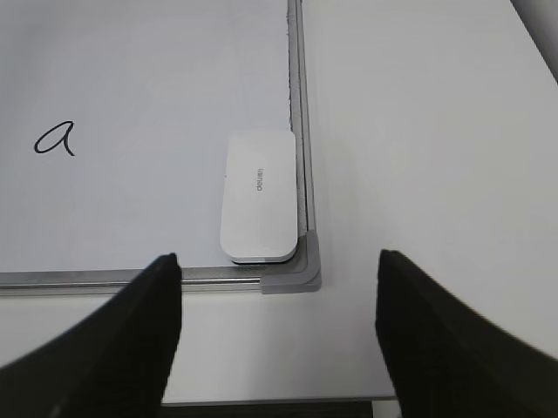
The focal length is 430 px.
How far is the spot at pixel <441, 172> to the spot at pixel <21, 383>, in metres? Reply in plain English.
Around 0.379 m, point to point.
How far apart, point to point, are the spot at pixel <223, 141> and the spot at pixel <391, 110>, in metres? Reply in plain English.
They're about 0.174 m apart.
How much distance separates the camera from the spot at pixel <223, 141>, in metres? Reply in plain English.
Its depth is about 0.419 m.
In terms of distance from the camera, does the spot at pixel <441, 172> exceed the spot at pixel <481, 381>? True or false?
true
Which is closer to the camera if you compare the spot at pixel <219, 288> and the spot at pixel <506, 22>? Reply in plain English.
The spot at pixel <219, 288> is closer.
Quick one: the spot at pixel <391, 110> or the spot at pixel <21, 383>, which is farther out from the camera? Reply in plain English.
The spot at pixel <391, 110> is further.
